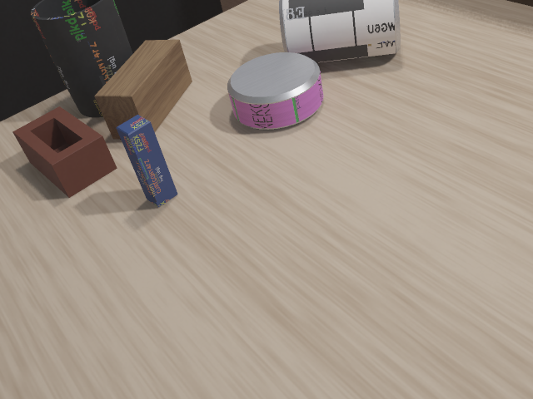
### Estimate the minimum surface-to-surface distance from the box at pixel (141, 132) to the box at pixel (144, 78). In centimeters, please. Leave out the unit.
8

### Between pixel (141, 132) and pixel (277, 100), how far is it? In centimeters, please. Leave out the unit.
13

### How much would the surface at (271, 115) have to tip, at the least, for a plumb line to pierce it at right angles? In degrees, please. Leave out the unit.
90

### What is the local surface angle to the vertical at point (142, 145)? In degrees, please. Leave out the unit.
0

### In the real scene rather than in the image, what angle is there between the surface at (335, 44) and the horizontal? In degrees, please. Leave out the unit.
81

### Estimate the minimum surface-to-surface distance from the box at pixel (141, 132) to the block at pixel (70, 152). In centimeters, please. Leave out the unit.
6

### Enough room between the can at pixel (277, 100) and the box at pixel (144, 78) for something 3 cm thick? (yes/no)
yes

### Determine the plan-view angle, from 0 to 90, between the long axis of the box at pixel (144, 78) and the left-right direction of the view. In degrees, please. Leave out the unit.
72

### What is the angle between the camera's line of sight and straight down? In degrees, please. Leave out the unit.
50

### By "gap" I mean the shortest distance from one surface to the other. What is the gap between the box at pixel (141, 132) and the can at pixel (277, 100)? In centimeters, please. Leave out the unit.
9

